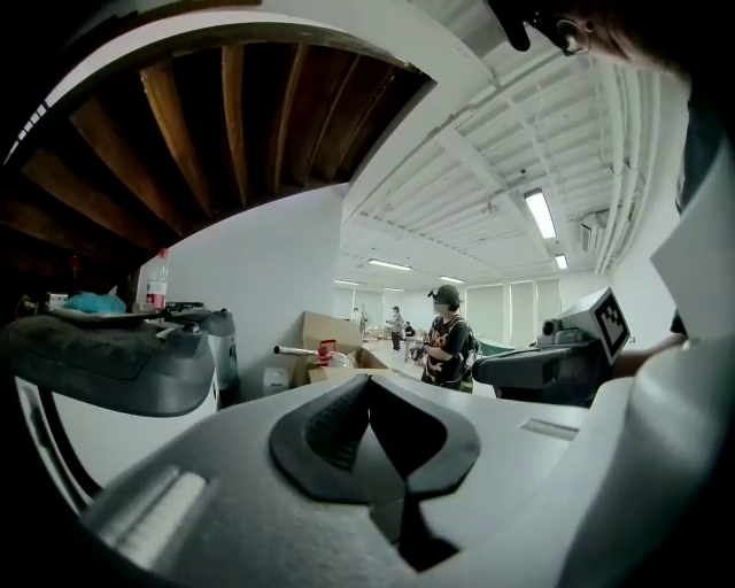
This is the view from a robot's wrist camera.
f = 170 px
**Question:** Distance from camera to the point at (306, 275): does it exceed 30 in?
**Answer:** Yes.

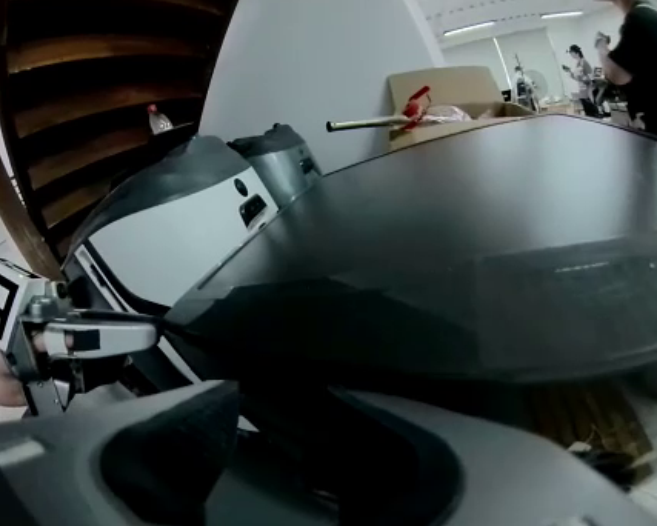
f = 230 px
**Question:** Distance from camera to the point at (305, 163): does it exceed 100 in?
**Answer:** No.

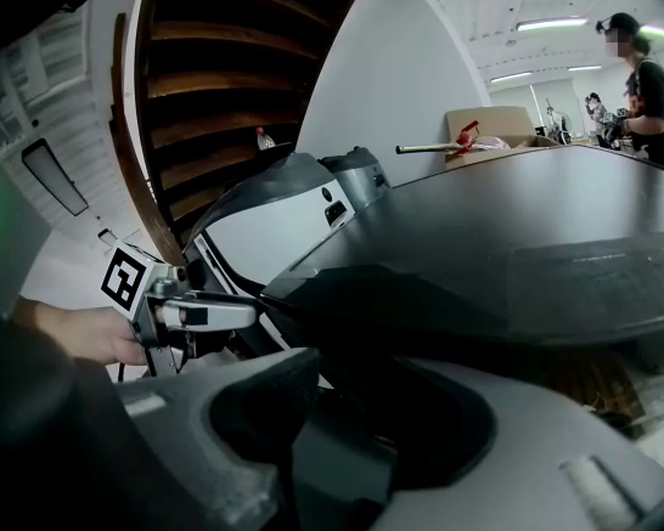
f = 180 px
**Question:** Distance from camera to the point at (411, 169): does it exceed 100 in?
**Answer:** No.

